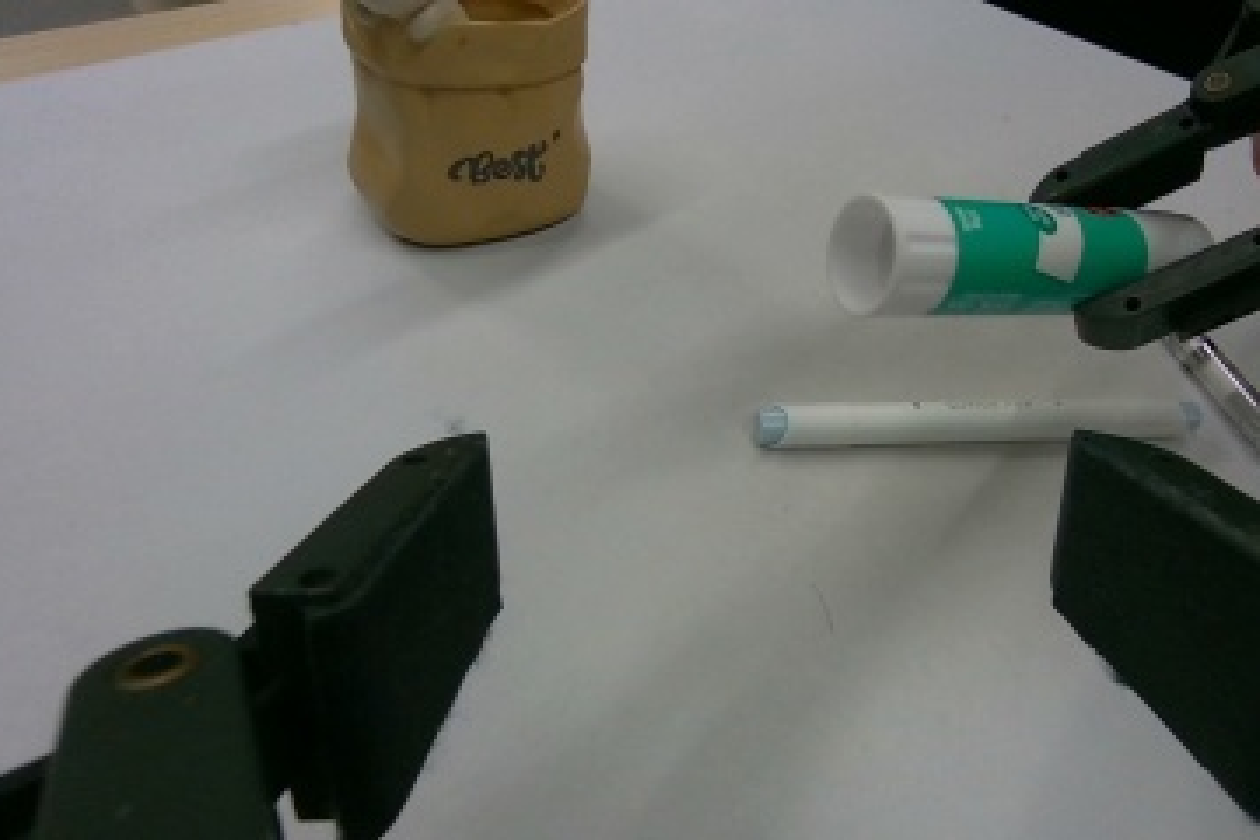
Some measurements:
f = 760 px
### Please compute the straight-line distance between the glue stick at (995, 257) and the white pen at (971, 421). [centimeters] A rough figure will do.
approximately 9 cm

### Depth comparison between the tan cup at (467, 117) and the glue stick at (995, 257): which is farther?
the tan cup

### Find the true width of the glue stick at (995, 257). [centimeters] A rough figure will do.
approximately 2 cm

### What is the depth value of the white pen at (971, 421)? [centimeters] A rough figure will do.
approximately 23 cm

